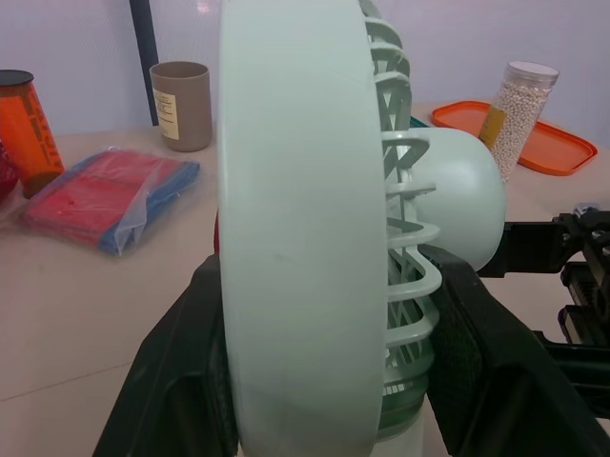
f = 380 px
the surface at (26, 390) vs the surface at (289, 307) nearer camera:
surface at (289, 307)
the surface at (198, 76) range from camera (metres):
0.434
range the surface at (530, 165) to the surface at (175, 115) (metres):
0.483
